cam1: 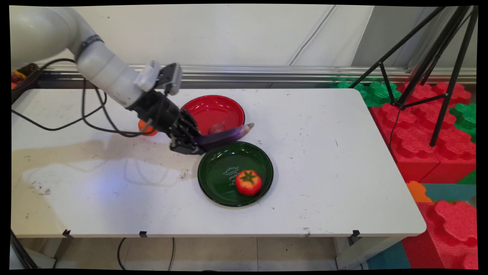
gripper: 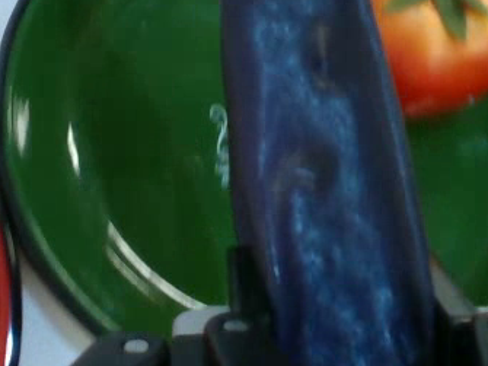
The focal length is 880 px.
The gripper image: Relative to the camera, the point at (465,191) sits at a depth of 35 cm.
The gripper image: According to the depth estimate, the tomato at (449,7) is 30 cm from the camera.
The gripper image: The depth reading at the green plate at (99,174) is 33 cm.
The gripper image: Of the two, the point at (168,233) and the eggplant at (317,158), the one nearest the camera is the eggplant at (317,158).
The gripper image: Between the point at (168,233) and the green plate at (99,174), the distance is 3 cm.
